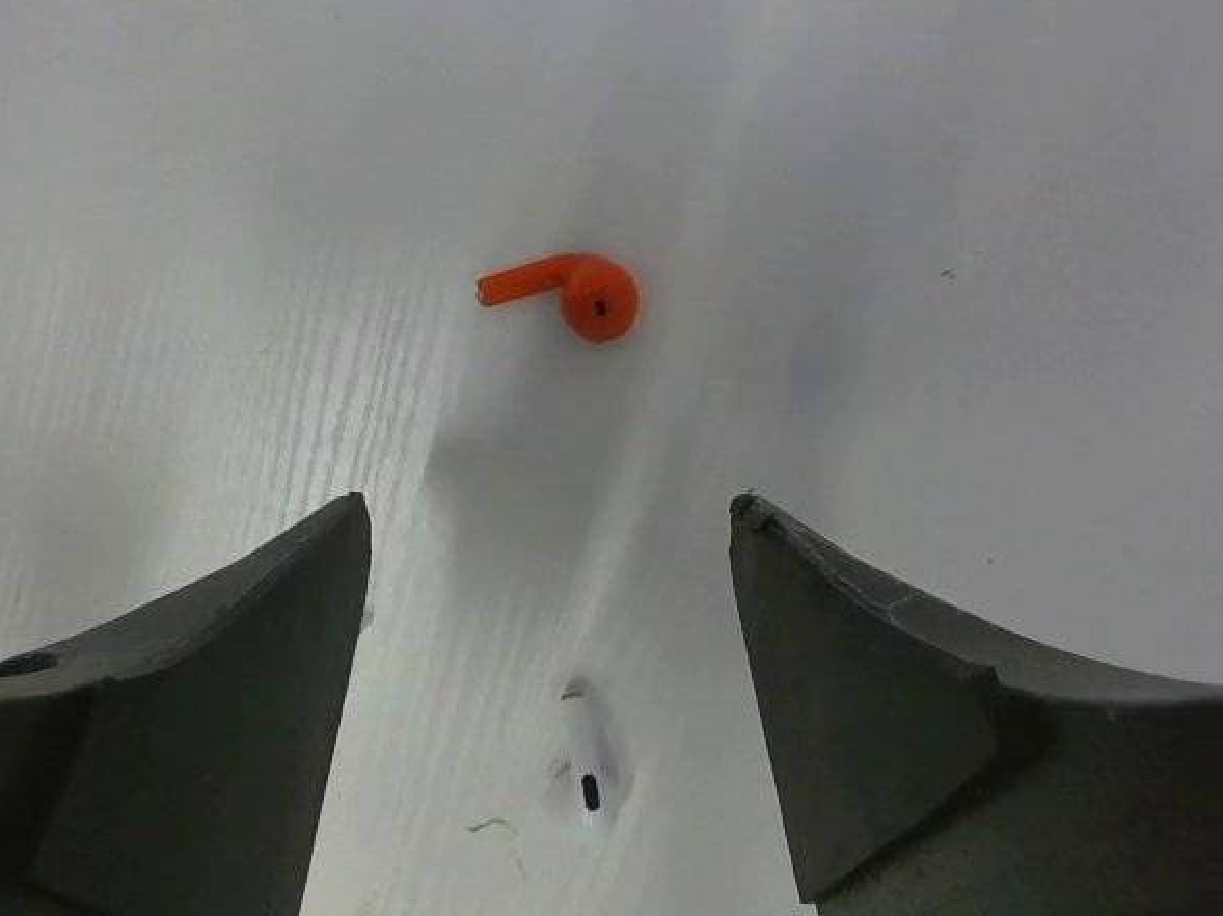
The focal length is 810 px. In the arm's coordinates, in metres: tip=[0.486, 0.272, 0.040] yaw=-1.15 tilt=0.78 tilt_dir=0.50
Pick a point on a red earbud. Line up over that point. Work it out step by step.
Red earbud: pixel (603, 298)
Spot straight below the gripper: (558, 485)
Gap right in the image ≈ 0.009 m
Gap up in the image ≈ 0.040 m
Image right, in the arm's axes = (cos(yaw), sin(yaw)) = (cos(-1.15), sin(-1.15)) = (0.408, -0.913)
Image up, in the arm's axes = (-sin(yaw), cos(yaw)) = (0.913, 0.408)
Move = gap right × image right + gap up × image up = 0.009 × (0.408, -0.913) + 0.040 × (0.913, 0.408) = (0.040, 0.008) m
Goal = tip + move = (0.486, 0.272) + (0.040, 0.008) = (0.526, 0.280) m
Distance to move = √(0.040² + 0.008²) = 0.041 m
Lined up before the move (within 0.02 m)? 0.041 ≥ 0.02, so no
